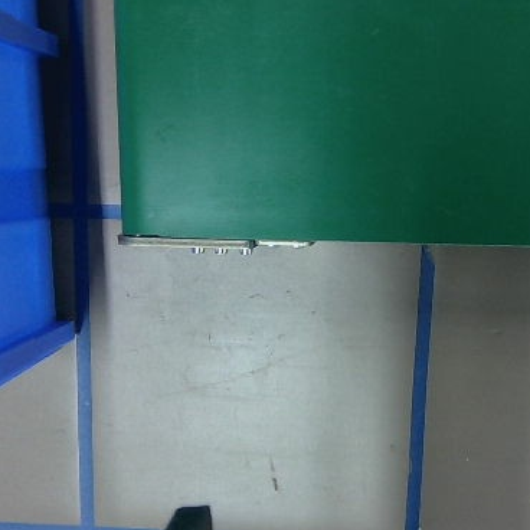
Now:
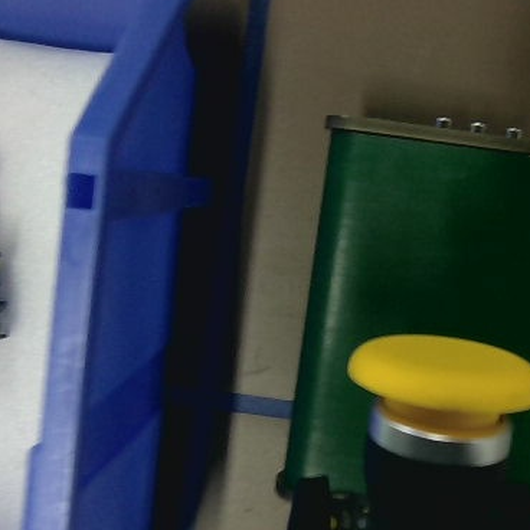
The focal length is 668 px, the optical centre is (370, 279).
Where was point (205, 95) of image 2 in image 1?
out of view
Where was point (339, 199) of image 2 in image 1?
[123, 16]
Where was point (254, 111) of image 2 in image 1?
out of view
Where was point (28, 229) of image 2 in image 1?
out of view
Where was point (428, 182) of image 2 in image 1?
out of view
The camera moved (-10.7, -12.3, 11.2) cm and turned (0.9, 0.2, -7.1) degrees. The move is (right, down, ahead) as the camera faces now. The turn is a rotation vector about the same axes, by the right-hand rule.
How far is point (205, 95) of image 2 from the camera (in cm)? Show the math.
In image 1: out of view, so can't triangulate
Depth by eye ≈ 31.9 cm
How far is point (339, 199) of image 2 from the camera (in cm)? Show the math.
In image 1: (123, 16)
Lens distortion: small
Corrected for the turn = (123, 16) rotated by (-0.9, -0.2, 7.1) degrees = (156, -1)
Shift in y = -1 - 199 = -200 px
Pixels from centre = -1 - 279 = -280 px
Depth = (focal length · move down - pixels from centre · move ahead) / shift = (668 · (-12.3) - (-280) · 11.2) / (-200) = (-8216.4 - (-3136)) / (-200) = -5080.4 / (-200) = 25.4 cm
